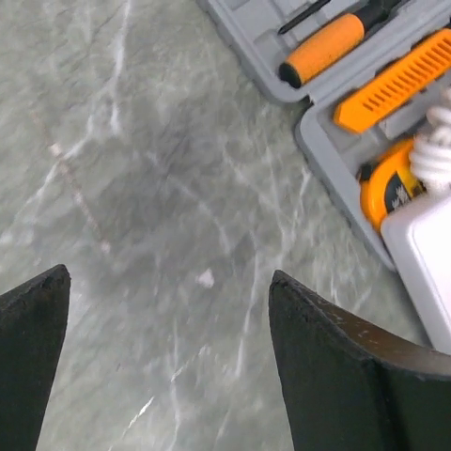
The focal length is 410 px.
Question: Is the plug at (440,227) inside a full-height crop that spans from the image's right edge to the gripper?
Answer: yes

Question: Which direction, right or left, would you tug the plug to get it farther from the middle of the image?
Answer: right

